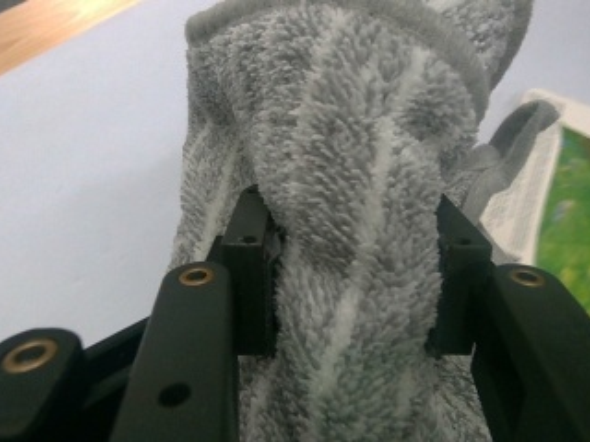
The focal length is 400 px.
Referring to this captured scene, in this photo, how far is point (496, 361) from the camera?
0.067 m

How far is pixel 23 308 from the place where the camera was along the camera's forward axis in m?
0.210

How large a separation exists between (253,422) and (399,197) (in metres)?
0.058

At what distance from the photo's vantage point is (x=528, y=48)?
280 millimetres

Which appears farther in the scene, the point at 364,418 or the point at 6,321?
the point at 6,321

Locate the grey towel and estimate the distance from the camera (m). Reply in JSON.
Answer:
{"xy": [356, 185], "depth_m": 0.076}

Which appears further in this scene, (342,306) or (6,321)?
(6,321)

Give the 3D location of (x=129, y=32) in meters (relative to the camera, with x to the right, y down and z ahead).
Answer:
(-0.121, -0.139, 0.298)

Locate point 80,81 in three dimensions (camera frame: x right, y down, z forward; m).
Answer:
(-0.145, -0.095, 0.277)

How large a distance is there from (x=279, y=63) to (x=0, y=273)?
21.2 cm

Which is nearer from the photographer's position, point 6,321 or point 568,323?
point 568,323

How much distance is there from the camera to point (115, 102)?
268 mm

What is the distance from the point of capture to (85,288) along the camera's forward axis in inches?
8.41

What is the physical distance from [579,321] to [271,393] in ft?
0.192

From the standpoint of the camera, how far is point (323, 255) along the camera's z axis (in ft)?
0.256

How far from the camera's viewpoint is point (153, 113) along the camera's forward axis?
263mm

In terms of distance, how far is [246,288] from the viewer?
78mm

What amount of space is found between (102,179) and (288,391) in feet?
0.675
